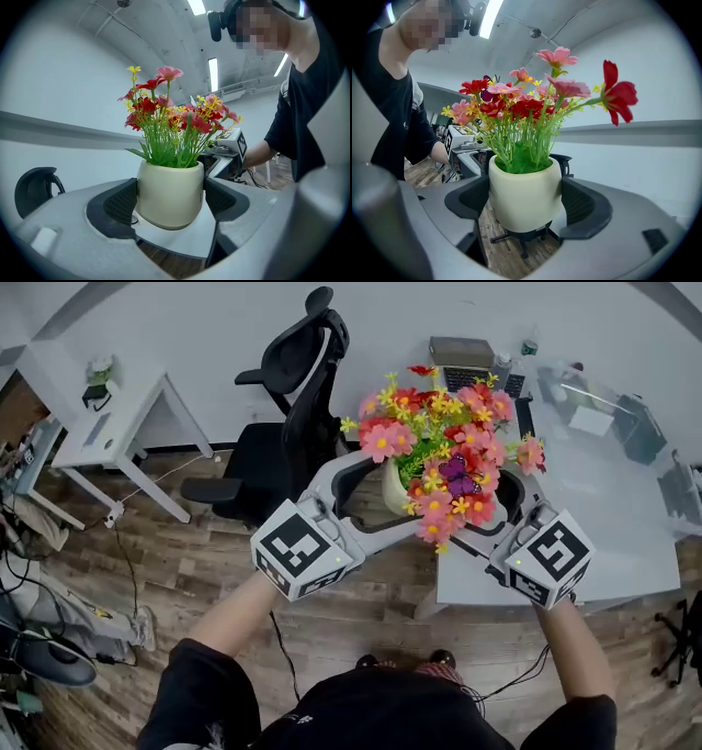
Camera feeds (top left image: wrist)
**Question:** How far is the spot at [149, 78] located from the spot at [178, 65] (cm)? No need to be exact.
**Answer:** 84 cm

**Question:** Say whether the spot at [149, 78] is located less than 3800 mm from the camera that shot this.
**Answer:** yes

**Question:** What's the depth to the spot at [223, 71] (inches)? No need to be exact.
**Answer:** 83 in

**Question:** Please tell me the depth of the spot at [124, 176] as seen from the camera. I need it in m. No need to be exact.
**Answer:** 0.86 m

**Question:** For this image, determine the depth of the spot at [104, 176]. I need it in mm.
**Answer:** 663 mm

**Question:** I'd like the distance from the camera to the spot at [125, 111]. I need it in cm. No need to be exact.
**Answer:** 97 cm

